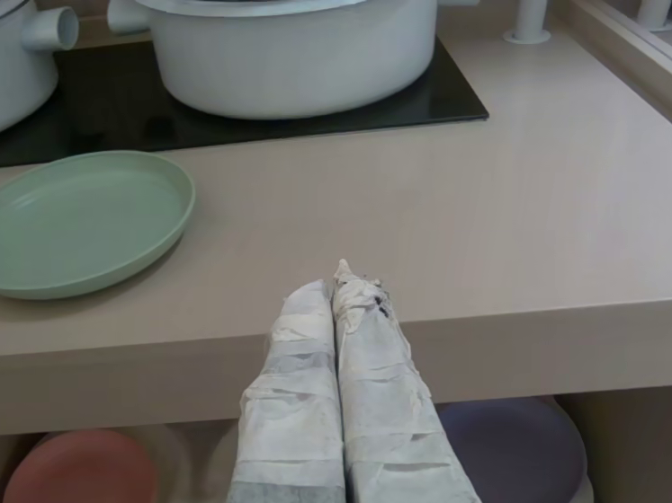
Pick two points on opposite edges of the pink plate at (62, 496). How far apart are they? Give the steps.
Real size: about 19.4 cm
Opposite edges: (4, 496), (156, 496)
Apparent size = 156 - 4 = 152 px
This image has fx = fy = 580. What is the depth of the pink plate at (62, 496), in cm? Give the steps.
Distance = focal length * real size / apparent size = 580 * 19.4 / 152 = 74.0 cm
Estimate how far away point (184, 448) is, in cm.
80.0
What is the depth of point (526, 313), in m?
0.35
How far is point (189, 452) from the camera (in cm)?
79.9
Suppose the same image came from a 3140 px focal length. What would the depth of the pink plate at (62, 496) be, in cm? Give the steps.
Distance = focal length * real size / apparent size = 3140 * 19.4 / 152 = 400.8 cm
